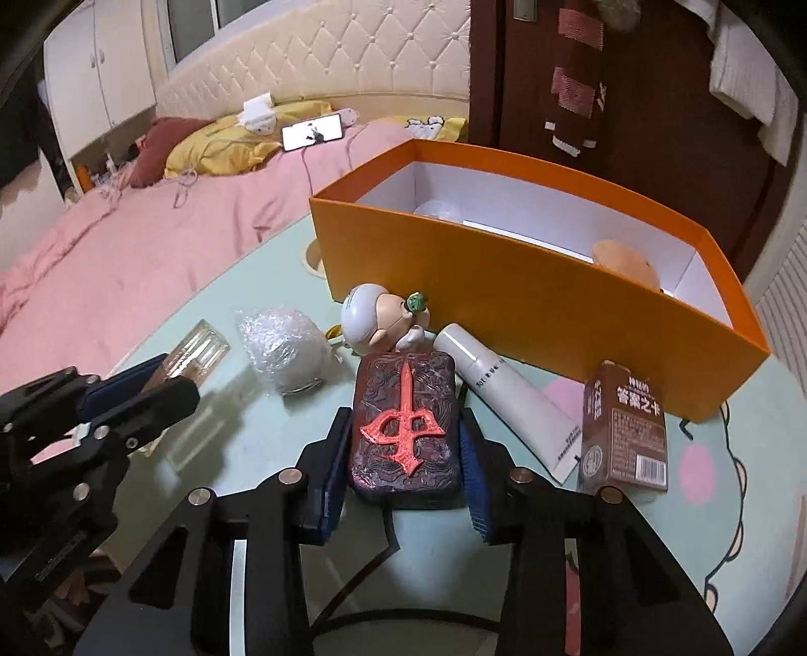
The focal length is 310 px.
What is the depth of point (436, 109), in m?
0.591
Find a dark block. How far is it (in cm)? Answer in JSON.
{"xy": [424, 477], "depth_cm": 8.6}
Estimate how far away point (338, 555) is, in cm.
9.2
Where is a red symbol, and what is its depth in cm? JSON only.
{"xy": [373, 431], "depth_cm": 9.6}
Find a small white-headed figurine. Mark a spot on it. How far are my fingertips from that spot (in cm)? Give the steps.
Where the fingertips would meet: at (404, 424), depth ≈ 12.9 cm
Small white-headed figurine: at (379, 322), depth ≈ 12.7 cm
Forward = object depth − fingertip depth = 12.7 − 12.9 = -0.2 cm
Right of the fingertips ≈ -1.0 cm
Down from the fingertips ≈ -4.3 cm
Total distance = √(forward² + right² + down²) = √((-0.2)² + (-1.0)² + (-4.3)²) = 4.4 cm
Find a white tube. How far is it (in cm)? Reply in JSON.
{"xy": [530, 415], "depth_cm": 11.6}
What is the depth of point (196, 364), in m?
0.109
